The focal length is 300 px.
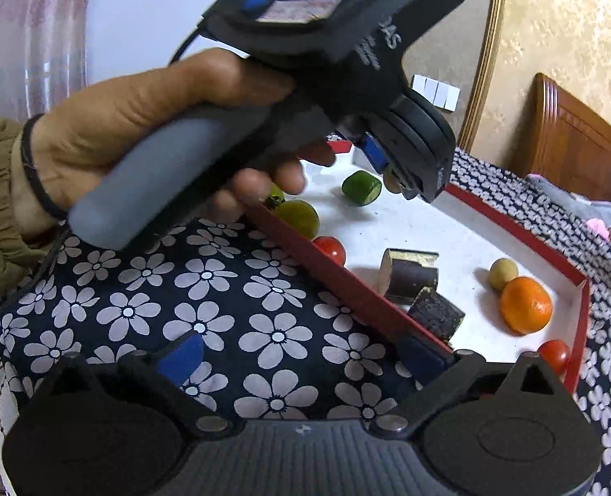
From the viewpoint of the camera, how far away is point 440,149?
0.113m

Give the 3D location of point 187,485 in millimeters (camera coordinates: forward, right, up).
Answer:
(36, -19, -38)

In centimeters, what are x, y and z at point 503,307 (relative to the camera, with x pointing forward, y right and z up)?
(18.8, 14.5, -4.2)

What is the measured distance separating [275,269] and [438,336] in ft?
0.377

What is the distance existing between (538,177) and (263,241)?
1.116 metres

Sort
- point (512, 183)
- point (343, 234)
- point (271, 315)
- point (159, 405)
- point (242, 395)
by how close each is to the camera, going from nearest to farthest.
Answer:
1. point (159, 405)
2. point (242, 395)
3. point (271, 315)
4. point (343, 234)
5. point (512, 183)

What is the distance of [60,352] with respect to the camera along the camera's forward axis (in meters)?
0.121

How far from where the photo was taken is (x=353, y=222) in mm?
270

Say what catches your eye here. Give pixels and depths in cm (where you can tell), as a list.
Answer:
- red tomato (332,250)
- green tomato (299,217): 22.2 cm
- green chunk (361,187): 28.6 cm
- tray (346,291): 17.9 cm

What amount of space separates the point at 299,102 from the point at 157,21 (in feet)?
3.837

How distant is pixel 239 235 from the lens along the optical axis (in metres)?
0.237

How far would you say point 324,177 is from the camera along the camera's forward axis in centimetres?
34.0

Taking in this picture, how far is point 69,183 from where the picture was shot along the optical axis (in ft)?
0.347

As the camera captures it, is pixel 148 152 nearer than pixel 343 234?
Yes

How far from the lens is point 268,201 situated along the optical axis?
0.790 ft

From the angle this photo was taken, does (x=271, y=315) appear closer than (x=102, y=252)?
Yes

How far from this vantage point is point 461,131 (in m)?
0.952

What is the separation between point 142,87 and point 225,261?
0.131m
